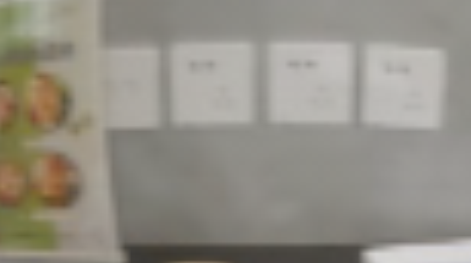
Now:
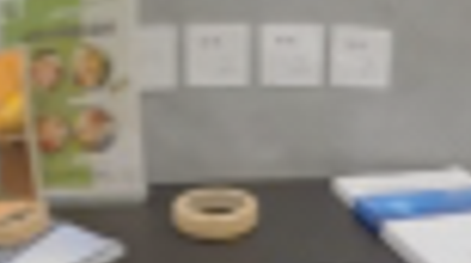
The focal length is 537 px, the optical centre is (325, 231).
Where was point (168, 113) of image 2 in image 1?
[150, 157]
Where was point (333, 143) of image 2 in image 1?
[367, 199]
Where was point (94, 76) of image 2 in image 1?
[51, 113]
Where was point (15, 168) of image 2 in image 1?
out of view
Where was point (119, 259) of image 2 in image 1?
out of view
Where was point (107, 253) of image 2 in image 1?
out of view
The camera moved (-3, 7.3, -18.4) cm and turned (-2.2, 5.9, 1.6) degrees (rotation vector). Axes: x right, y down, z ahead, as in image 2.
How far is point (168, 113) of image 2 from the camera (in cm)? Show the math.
Same point in image 1: (150, 157)
Lens distortion: too large to triangulate
Depth ≈ 73.3 cm
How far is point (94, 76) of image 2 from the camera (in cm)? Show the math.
Same point in image 1: (51, 113)
Lens distortion: too large to triangulate
Depth ≈ 64.2 cm
